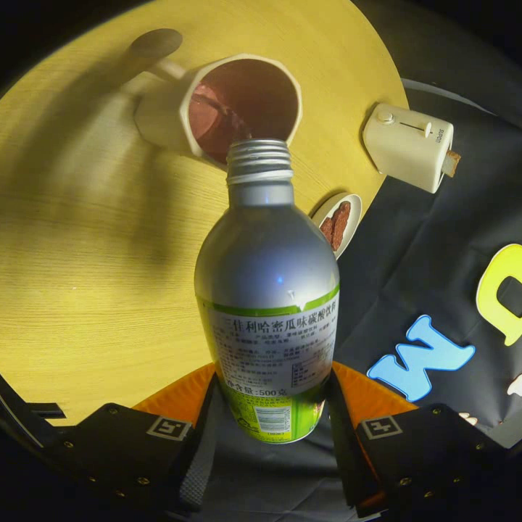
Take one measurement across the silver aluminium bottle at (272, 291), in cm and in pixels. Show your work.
Physical size ≈ 5.6 cm
Opposite edges: (195, 291), (338, 291)
Size in pixels = 338 − 195 = 143 px
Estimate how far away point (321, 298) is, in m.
0.086
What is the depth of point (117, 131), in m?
0.137
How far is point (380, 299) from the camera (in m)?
0.672
